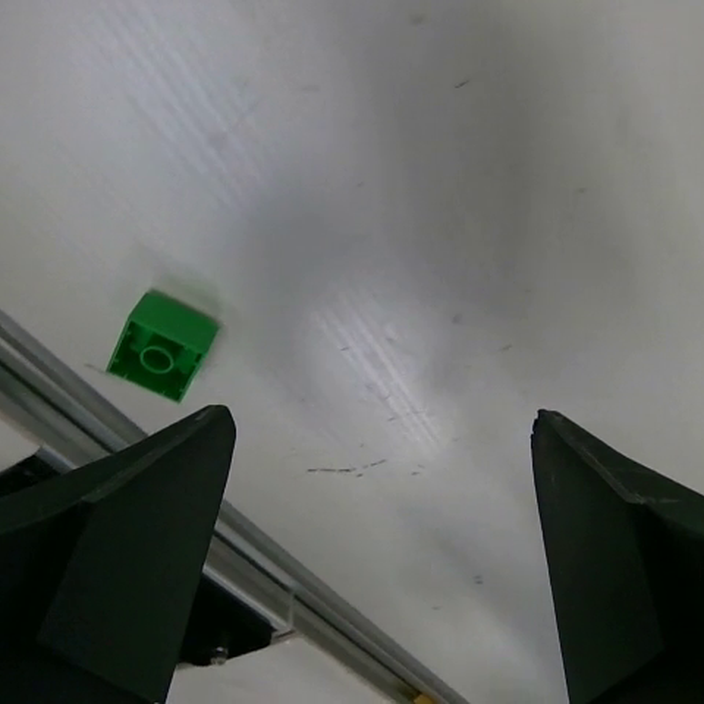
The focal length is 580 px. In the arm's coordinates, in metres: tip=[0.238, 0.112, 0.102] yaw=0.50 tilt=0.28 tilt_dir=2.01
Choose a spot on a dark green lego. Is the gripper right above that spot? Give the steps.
Dark green lego: pixel (166, 338)
Where the gripper would land: (378, 267)
Offset right in the picture ≈ -0.084 m
Offset up in the picture ≈ -0.025 m
Picture right, in the arm's axes = (cos(yaw), sin(yaw)) = (cos(0.50), sin(0.50)) = (0.878, 0.479)
Picture up, in the arm's axes = (-sin(yaw), cos(yaw)) = (-0.479, 0.878)
Move = offset right · picture right + offset up · picture up = -0.084 · (0.878, 0.479) + (-0.025) · (-0.479, 0.878) = (-0.062, -0.062) m
Goal = tip + move = (0.238, 0.112) + (-0.062, -0.062) = (0.176, 0.050) m
Length of the move = √((-0.062)² + (-0.062)²) = 0.088 m
Lined up (within 0.02 m)? 0.088 ≥ 0.02, so no
